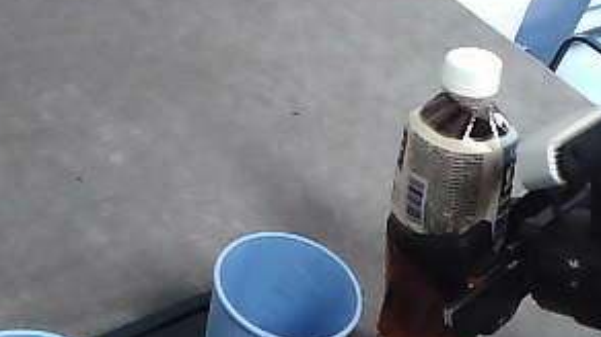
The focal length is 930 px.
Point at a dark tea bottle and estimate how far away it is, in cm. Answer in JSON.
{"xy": [453, 181], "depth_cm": 51.7}
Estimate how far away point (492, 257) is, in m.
0.552
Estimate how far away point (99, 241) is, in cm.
65.1
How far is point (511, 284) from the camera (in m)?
0.548
